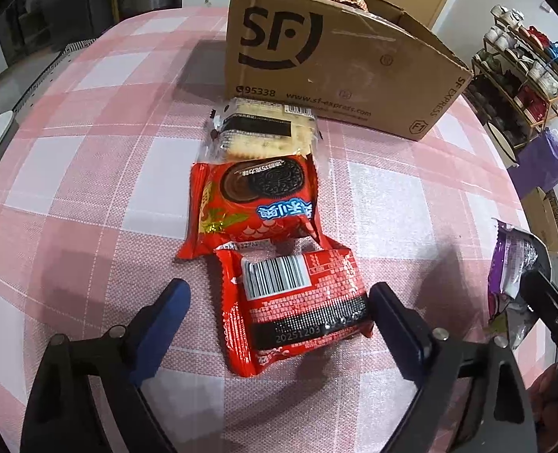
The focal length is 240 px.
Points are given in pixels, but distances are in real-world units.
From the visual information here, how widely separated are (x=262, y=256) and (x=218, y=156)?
7.3 centimetres

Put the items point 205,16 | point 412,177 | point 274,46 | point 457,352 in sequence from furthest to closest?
point 205,16 → point 412,177 → point 274,46 → point 457,352

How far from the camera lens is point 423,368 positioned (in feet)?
0.194

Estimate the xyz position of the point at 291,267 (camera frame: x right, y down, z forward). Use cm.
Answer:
(0.6, 1.9, 10.8)

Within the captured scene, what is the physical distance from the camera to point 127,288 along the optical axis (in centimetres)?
11.2

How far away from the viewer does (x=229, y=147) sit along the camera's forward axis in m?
0.148

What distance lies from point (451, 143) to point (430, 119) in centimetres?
9.4

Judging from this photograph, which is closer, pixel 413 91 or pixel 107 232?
pixel 107 232

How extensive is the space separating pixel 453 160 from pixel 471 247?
0.110 meters

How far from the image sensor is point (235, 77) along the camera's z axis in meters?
0.152

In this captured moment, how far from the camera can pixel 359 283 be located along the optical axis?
110 mm

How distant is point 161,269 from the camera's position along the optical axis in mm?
121

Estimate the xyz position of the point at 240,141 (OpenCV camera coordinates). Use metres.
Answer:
(-0.025, -0.055, 0.149)

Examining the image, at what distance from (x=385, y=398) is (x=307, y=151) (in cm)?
16.9

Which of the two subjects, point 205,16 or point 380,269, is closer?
point 380,269

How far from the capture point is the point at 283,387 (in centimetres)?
10.7

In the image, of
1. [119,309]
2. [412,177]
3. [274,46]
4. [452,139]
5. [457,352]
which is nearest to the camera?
[457,352]

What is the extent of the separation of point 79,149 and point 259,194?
16.2 centimetres

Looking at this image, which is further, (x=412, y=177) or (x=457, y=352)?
(x=412, y=177)

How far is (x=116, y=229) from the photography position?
0.406ft

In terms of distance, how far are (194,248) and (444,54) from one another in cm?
26.7

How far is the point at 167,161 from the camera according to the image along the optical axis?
0.149 metres

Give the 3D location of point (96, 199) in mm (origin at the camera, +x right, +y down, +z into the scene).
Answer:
(-123, -17, 128)
